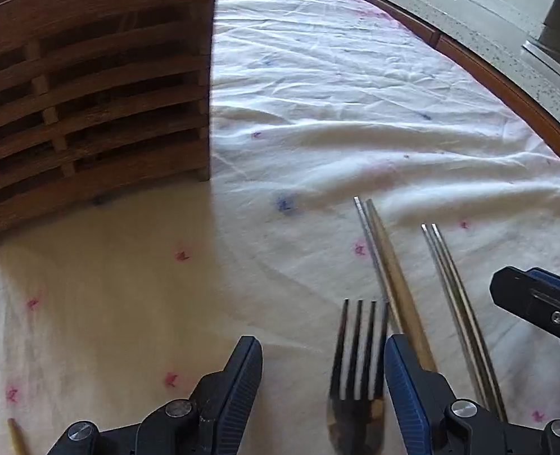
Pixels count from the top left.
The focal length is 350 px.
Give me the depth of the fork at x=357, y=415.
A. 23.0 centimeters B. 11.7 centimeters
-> B. 11.7 centimeters
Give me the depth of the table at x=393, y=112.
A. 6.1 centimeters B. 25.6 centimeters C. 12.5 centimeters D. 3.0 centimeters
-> B. 25.6 centimeters
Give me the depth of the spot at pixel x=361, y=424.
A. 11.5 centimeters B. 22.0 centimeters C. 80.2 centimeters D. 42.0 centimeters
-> A. 11.5 centimeters
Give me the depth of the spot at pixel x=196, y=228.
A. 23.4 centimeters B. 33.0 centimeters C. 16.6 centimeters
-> C. 16.6 centimeters
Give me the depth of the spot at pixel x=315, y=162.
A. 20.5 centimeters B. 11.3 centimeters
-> A. 20.5 centimeters
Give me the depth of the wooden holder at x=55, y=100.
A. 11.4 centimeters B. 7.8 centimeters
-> A. 11.4 centimeters
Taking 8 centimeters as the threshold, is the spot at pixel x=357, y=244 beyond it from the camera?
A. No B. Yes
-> B. Yes
